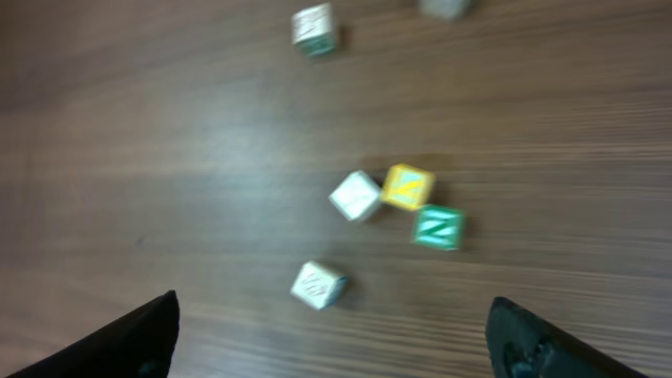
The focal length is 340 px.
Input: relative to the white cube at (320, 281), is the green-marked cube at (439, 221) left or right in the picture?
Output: right
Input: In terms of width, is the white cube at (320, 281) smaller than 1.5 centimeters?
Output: no
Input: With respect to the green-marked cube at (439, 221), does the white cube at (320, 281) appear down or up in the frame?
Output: down
